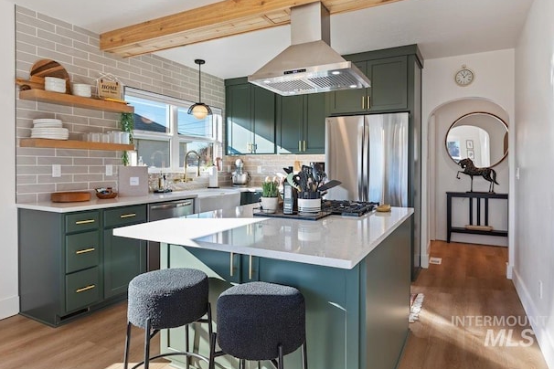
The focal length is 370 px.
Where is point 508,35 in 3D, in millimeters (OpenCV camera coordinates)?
(2373, -1531, 3703)

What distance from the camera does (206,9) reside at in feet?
10.1

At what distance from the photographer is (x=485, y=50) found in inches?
166

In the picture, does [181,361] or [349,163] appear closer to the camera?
[181,361]

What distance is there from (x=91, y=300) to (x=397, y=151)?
3.32m

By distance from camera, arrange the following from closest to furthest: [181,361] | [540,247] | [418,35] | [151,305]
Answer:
1. [151,305]
2. [181,361]
3. [540,247]
4. [418,35]

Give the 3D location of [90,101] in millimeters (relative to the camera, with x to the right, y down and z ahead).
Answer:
(-1738, -774, 3434)

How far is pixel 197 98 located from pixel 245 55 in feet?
3.59

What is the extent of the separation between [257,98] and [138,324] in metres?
4.25

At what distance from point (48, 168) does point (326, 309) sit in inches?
116

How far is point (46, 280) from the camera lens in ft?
9.96

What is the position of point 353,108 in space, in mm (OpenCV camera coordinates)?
(918, -918, 4376)

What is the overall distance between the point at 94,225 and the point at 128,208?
339mm

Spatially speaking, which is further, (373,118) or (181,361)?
(373,118)

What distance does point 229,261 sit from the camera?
195 centimetres

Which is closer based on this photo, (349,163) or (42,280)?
(42,280)

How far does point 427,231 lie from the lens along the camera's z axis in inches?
187

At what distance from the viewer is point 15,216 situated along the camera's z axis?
126 inches

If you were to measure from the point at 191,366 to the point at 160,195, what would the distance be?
6.75 feet

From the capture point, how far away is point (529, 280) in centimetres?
313

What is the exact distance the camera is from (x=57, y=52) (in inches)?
135

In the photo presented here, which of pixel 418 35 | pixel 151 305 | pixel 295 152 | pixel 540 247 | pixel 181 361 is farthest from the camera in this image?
pixel 295 152

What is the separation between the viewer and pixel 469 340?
271cm
